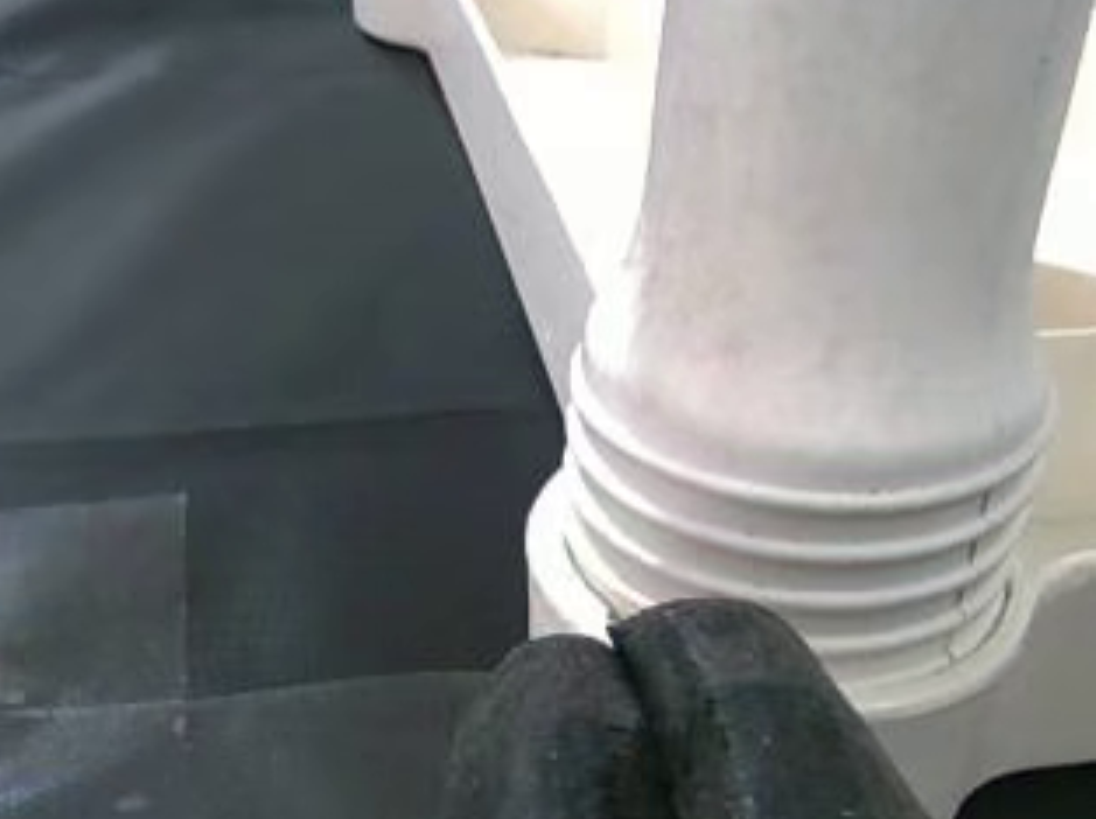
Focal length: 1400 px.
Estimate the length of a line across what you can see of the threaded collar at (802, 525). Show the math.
Actual span ≈ 5.2 cm
Endpoints: (570, 501), (1013, 547)
Apparent span = √((1013 - 570)² + (547 - 501)²) = 445 px
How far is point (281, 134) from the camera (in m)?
0.367
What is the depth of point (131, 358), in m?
0.276
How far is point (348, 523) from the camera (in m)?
0.233
